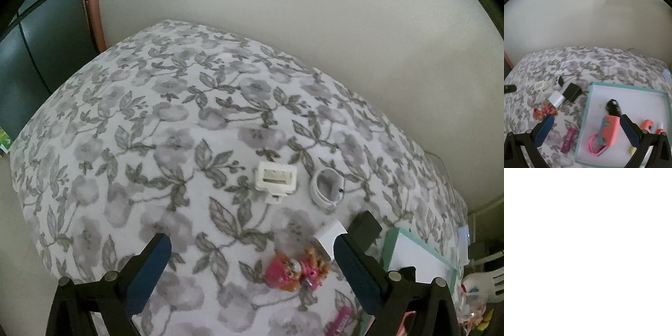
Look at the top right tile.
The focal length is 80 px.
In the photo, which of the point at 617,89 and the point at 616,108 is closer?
the point at 616,108

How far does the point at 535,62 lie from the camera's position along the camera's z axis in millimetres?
460

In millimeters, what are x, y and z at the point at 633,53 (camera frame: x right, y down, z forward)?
(260, -182, 381)

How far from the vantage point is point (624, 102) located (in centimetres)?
21.7

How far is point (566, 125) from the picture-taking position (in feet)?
0.654

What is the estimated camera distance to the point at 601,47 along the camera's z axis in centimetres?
43.9

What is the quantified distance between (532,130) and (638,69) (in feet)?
1.273

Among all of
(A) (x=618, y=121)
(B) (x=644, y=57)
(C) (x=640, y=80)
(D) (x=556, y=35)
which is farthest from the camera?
(D) (x=556, y=35)

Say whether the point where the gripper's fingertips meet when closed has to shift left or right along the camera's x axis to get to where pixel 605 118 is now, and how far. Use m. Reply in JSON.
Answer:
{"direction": "right", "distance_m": 0.041}

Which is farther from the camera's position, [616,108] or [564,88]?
[564,88]

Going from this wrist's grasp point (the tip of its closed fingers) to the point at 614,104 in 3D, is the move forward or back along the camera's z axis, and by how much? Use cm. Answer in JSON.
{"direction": "forward", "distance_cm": 6.2}

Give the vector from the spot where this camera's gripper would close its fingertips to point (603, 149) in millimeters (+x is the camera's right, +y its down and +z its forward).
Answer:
(40, 100, 8)

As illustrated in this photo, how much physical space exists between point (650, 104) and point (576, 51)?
44.7 cm

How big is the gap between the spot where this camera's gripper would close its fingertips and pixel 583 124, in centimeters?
7.4

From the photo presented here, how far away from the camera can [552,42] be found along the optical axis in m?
0.520

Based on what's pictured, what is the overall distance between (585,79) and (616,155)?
0.875ft

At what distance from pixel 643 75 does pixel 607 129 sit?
273 millimetres

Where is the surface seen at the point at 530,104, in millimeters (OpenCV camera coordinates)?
(-236, 77, 257)

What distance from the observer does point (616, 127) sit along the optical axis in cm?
13.8

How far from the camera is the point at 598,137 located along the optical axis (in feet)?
0.484

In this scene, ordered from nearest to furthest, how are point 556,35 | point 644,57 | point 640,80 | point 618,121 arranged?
1. point 618,121
2. point 640,80
3. point 644,57
4. point 556,35

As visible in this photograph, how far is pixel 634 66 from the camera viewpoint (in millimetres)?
315

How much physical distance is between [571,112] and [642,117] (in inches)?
8.64

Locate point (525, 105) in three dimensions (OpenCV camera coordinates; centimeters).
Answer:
(-26.7, 8.5, 25.4)

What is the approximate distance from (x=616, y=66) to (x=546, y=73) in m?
0.327

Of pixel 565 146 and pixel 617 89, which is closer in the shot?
pixel 565 146

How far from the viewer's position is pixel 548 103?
0.819ft
